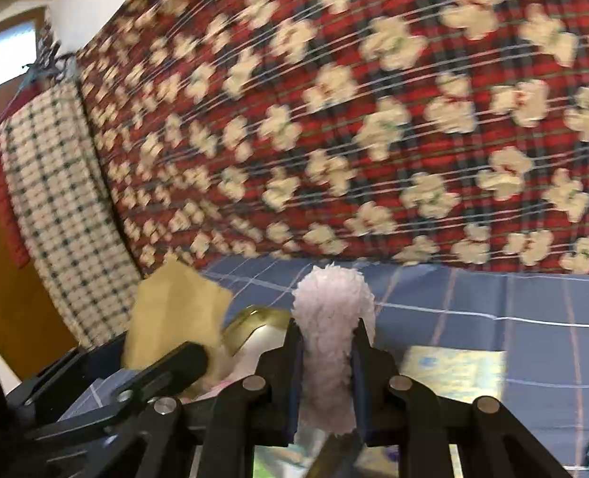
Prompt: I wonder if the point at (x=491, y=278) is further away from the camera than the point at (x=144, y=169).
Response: No

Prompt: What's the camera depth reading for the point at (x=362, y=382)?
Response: 7.7 centimetres

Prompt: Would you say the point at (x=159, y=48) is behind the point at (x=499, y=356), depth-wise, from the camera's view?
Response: Yes

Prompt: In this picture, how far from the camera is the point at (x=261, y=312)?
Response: 38.6 centimetres

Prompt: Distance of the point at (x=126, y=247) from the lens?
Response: 93.1 centimetres

